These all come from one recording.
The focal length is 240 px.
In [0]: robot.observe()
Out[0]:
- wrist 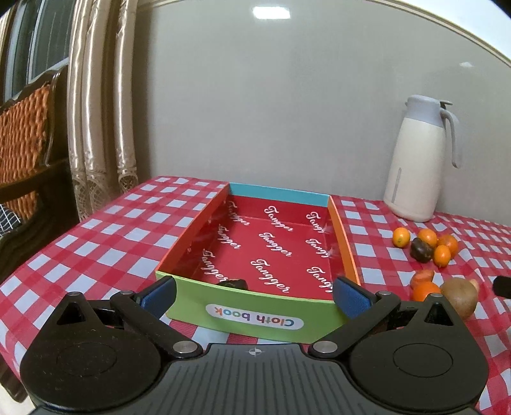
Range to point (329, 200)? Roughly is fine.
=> around 35 cm
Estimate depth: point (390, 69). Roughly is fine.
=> around 42 cm
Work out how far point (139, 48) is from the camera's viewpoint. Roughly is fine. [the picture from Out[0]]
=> around 50 cm
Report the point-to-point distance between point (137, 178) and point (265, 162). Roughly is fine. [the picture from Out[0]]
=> around 37 cm
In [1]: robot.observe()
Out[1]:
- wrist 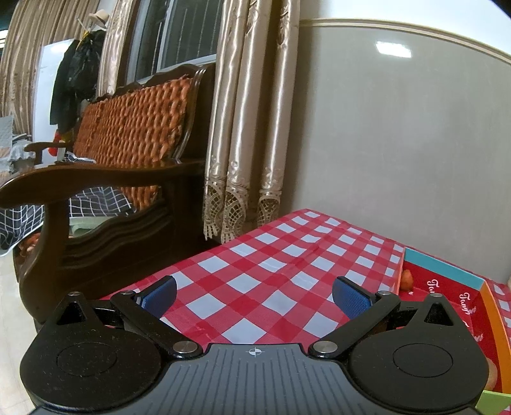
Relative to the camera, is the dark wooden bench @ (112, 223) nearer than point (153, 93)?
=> yes
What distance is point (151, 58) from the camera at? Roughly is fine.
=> around 127 cm
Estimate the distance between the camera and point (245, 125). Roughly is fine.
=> around 54 cm
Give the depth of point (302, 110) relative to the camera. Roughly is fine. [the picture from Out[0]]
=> around 52 cm
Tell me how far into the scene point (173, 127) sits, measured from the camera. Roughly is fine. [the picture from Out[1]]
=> around 67 cm
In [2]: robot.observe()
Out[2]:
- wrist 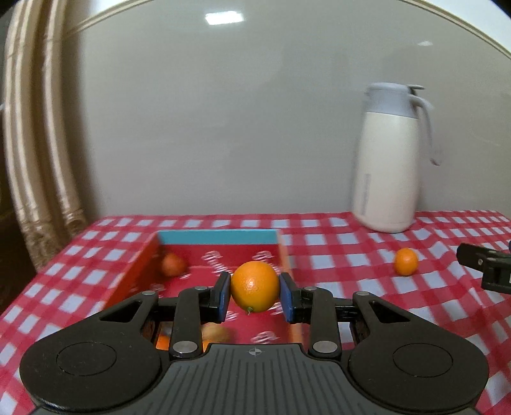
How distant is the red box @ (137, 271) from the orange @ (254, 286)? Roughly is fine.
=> around 18 cm
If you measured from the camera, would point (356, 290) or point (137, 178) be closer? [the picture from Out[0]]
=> point (356, 290)
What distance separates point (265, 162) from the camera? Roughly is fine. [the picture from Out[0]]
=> around 59 cm
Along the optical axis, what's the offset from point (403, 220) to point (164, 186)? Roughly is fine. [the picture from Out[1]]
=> around 18 cm
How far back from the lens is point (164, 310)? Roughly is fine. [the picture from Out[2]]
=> around 9 cm
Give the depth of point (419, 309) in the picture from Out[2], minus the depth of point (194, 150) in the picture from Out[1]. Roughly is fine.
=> -46 cm
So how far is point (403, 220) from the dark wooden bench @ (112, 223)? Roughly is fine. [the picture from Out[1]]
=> around 76 cm
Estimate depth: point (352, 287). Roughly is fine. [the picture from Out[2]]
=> around 28 cm
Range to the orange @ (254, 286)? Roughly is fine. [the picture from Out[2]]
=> around 13 cm
